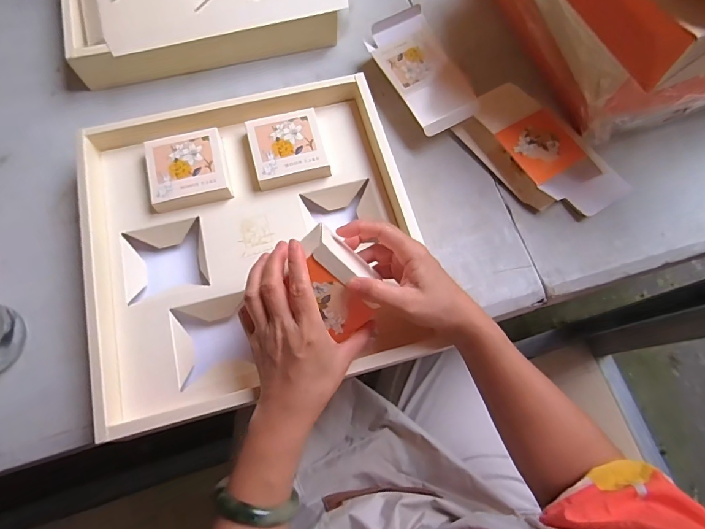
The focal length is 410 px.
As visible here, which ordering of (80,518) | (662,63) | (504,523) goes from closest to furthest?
(504,523) → (662,63) → (80,518)

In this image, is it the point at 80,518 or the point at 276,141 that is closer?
the point at 276,141

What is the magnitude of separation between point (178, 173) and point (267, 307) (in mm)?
224

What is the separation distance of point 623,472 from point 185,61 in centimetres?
67.9

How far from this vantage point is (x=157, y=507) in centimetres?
122.9

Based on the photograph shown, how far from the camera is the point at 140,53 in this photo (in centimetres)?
53.7

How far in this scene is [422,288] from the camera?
35.5 cm

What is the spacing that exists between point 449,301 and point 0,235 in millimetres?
526

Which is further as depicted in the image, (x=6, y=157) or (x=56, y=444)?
(x=6, y=157)

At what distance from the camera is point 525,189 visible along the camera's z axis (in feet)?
1.701

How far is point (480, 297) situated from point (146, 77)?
0.527m

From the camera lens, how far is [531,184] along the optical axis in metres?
0.511

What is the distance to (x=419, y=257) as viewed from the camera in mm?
361

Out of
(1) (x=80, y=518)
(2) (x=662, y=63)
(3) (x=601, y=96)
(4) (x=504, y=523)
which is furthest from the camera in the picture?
(1) (x=80, y=518)

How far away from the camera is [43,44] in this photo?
581 millimetres

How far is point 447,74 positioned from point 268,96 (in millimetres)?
238

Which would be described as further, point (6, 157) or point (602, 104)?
point (6, 157)

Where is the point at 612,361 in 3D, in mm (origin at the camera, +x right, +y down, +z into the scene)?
(712, 267, 1126)

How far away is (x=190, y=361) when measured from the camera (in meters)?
0.428

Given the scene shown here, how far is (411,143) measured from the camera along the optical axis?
0.548 metres

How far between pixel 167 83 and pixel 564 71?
0.534 meters

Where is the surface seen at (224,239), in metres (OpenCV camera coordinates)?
(-0.144, -0.029, 0.461)

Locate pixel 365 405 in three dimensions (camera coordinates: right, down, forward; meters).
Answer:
(0.018, 0.201, 0.584)
